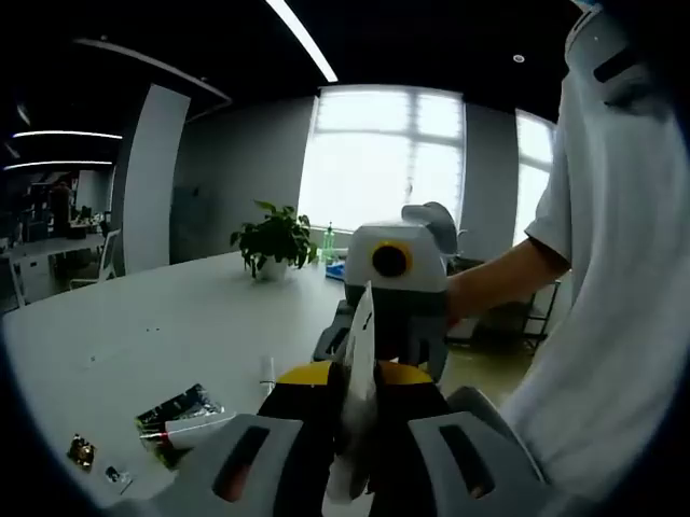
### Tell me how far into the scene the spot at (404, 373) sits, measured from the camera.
roughly 4 in

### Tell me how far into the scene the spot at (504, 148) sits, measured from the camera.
roughly 73 in

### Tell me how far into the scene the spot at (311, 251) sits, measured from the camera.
roughly 43 in

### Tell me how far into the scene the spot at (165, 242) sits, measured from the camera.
roughly 88 in

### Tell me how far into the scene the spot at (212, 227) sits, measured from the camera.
roughly 109 in

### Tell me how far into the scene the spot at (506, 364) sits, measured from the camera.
roughly 64 in

